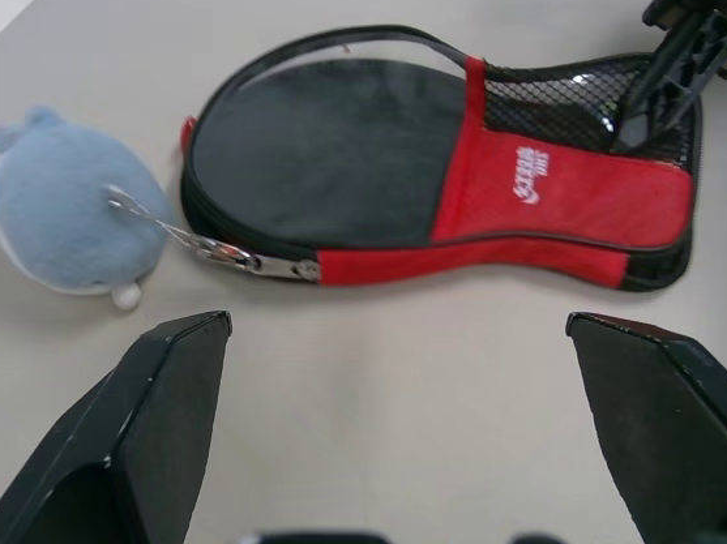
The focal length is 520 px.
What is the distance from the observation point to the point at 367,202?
257mm

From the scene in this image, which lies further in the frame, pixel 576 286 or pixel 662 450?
pixel 576 286

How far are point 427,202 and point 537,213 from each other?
5.3 centimetres

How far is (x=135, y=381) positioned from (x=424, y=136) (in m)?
0.238

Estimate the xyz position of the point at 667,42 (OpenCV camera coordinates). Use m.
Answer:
(0.153, -0.116, 0.259)

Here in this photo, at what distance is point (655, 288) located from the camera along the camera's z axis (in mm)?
240

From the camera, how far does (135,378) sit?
0.068m

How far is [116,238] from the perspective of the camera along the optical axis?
22.5cm

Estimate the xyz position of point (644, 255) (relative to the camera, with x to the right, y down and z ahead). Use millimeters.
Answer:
(130, -8, 238)

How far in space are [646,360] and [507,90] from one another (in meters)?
0.234

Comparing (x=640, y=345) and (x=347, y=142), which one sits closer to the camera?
(x=640, y=345)

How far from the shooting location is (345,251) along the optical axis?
0.777ft

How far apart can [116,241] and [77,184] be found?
0.093 feet

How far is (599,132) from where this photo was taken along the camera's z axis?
27.2cm

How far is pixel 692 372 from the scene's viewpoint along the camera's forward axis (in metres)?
0.070

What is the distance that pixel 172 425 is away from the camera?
71 millimetres

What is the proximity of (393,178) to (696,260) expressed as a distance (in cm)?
15.5

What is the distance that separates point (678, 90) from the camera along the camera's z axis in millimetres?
261

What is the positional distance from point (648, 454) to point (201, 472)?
0.230 feet

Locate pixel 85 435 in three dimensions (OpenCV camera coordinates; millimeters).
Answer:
(-33, 19, 60)

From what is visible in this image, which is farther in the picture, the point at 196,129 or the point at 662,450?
the point at 196,129
